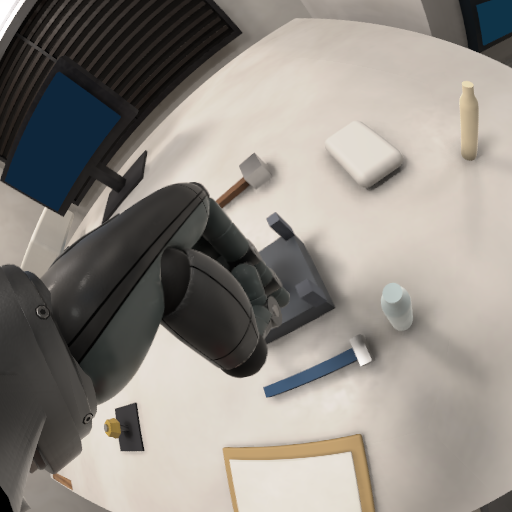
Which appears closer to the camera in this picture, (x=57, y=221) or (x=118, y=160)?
(x=57, y=221)

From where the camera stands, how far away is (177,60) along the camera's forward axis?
174.2cm

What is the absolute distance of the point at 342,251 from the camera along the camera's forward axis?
1.158 ft

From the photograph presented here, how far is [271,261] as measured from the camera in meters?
0.36

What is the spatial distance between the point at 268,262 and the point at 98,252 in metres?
0.31

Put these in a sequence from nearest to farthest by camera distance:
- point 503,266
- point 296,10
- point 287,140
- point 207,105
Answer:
point 503,266 < point 287,140 < point 207,105 < point 296,10

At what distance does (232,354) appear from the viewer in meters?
0.10

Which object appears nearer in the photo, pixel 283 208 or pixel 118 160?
pixel 283 208

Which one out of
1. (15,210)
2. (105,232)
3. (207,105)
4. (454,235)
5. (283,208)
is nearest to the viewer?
(105,232)

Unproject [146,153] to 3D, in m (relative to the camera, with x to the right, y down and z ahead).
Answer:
(-0.569, -0.532, 1.166)

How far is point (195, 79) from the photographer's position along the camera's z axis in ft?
6.57

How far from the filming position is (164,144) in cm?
105.2

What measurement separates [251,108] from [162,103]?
197.3 cm

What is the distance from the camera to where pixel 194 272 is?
0.09m

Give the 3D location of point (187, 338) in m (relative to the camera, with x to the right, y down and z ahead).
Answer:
(-0.027, 0.032, 0.093)

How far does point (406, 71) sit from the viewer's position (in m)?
0.40

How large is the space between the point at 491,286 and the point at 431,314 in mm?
87

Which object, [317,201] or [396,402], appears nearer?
[396,402]

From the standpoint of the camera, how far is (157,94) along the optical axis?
1941mm

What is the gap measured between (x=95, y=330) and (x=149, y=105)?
259.1 cm

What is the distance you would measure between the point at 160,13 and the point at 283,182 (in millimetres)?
2258

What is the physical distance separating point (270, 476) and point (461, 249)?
0.39 m

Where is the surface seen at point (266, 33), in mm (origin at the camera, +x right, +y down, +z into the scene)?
(100, -2125, 1777)
